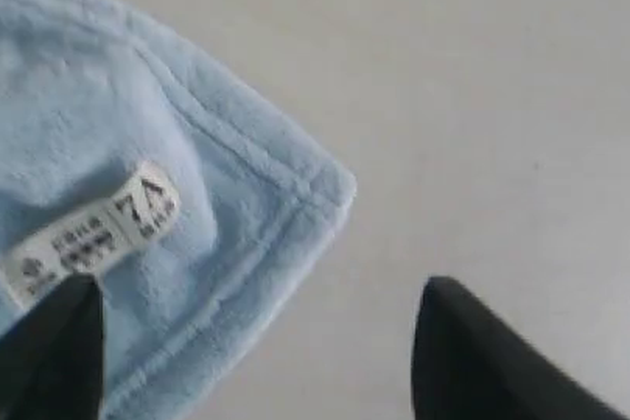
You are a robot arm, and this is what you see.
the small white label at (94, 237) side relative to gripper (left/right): left
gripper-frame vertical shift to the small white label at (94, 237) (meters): down: 0.039
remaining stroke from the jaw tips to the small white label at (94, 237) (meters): 0.104
